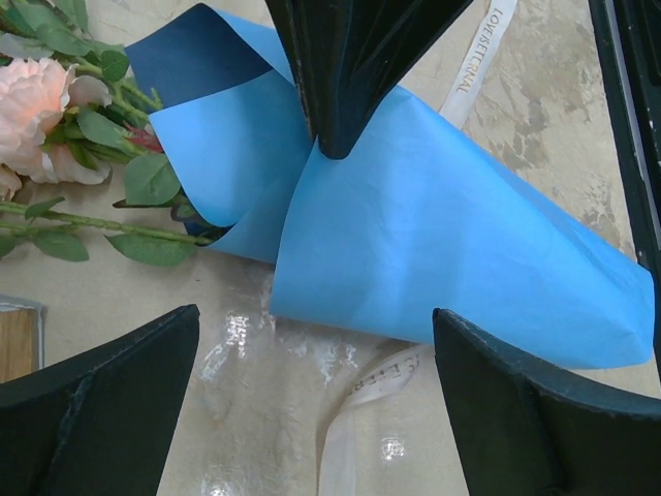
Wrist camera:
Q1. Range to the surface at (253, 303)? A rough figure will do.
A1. 0.28 m

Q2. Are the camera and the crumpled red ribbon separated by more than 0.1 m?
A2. I can't see the crumpled red ribbon here.

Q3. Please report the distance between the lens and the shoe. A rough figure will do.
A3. I'd need a view that shows the shoe, and this one doesn't.

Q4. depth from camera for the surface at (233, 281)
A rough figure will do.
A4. 0.28 m

